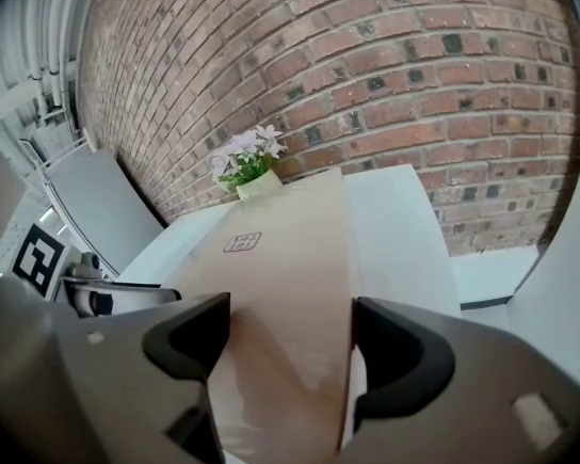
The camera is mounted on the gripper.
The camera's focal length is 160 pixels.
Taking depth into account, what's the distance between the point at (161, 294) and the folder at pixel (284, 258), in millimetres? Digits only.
121
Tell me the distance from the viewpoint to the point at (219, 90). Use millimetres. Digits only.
332
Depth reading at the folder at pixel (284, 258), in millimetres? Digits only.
115
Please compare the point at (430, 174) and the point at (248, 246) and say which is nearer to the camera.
point at (248, 246)
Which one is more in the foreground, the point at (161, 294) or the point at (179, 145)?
point at (161, 294)
